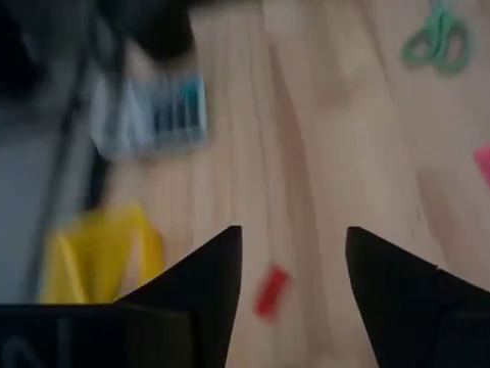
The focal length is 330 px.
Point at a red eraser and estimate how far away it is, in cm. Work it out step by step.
Pixel: (271, 291)
Edge pixels: (261, 318), (281, 266)
Apparent span = sqrt((281 - 261)**2 + (318 - 266)**2) = 56 px
Physical span ~ 5.4 cm
Depth = focal length * physical span / apparent span = 330 * 5.4 / 56 = 31.8 cm
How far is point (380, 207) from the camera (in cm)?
34.3
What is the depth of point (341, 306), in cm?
31.2
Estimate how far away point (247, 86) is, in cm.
46.0
